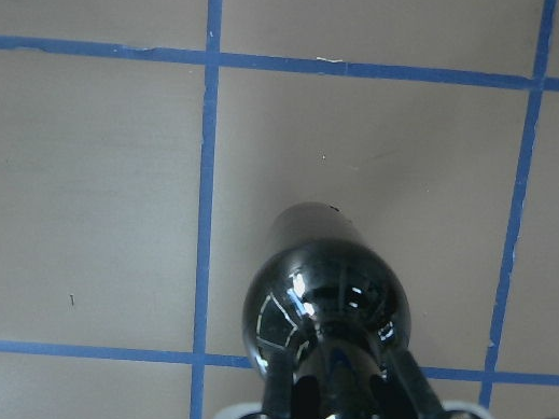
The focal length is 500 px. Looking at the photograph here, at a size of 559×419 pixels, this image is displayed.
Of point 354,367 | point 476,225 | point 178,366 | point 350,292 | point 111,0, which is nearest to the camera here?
point 354,367

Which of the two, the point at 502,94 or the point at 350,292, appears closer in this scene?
the point at 350,292

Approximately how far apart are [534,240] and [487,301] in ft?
0.199

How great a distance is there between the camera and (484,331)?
0.400 metres

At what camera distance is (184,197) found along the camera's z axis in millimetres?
386

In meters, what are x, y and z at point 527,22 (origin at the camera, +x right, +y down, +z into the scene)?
(0.179, -0.136, 0.349)

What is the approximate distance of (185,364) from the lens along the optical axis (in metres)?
0.416

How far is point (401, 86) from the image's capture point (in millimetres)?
362

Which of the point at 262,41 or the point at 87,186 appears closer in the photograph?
the point at 262,41

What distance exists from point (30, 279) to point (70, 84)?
0.516 feet

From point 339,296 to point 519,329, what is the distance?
26.0cm

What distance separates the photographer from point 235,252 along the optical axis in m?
0.394

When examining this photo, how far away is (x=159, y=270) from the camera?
40.0 cm

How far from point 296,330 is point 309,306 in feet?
0.037

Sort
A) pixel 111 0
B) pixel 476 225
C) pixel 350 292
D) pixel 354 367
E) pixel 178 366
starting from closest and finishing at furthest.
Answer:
pixel 354 367 → pixel 350 292 → pixel 111 0 → pixel 476 225 → pixel 178 366

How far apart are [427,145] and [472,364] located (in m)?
0.186

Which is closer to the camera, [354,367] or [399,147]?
[354,367]

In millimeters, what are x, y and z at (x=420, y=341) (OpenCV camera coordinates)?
(115, 108, 404)

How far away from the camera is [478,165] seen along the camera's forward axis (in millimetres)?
372

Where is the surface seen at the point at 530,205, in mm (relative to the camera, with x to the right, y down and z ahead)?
(194, -3, 377)

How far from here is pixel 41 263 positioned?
1.320 ft

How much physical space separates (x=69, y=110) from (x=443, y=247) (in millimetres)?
303

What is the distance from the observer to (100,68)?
369 mm
